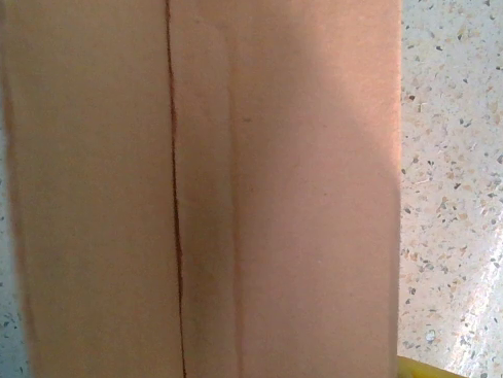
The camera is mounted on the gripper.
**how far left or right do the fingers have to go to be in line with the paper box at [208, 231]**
Should be 1.5 cm to the left.

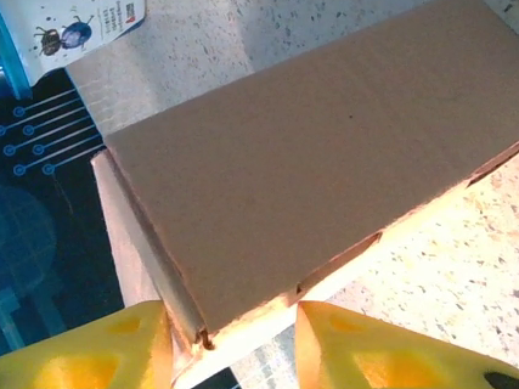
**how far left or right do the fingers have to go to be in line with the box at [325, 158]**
Should be 1.7 cm to the right.

